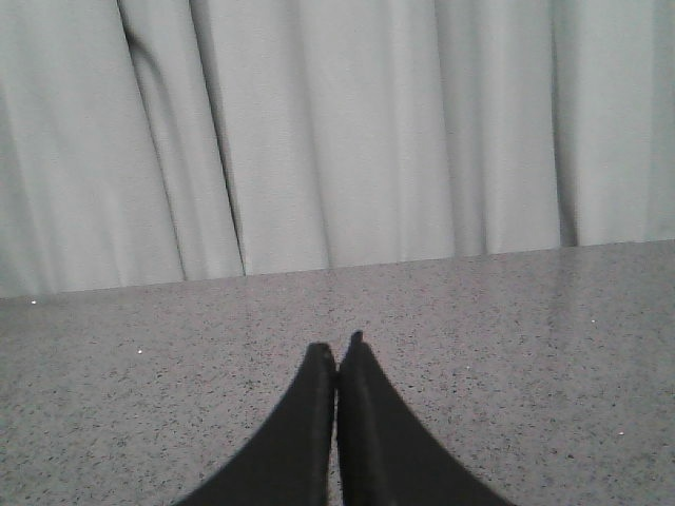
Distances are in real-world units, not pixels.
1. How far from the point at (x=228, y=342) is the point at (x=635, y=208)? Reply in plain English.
That's roughly 20 in.
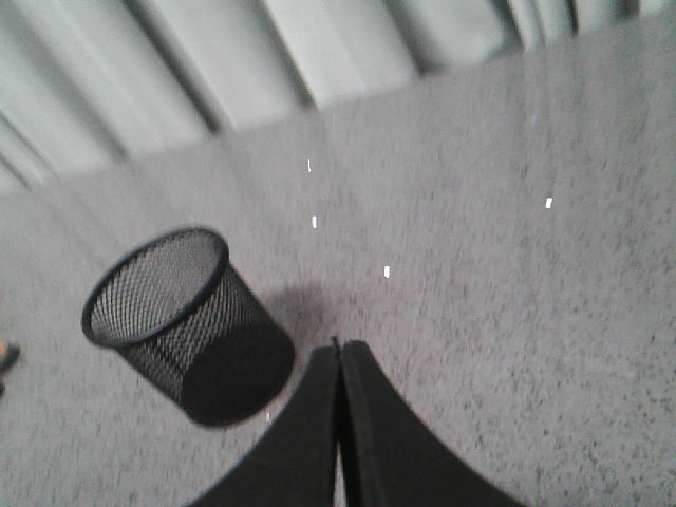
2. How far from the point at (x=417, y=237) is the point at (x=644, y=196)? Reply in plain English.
That's roughly 6 in.
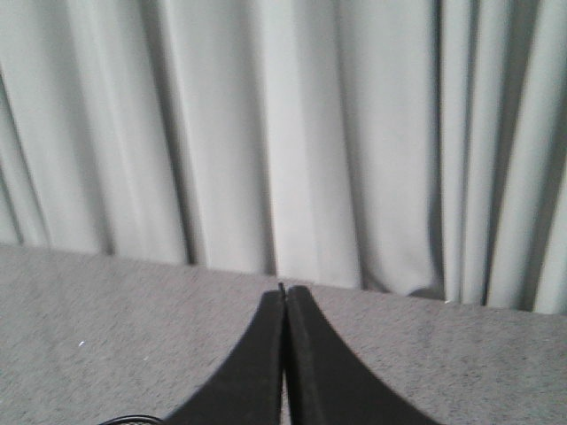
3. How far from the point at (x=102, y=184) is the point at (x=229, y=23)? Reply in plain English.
That's roughly 14 in.
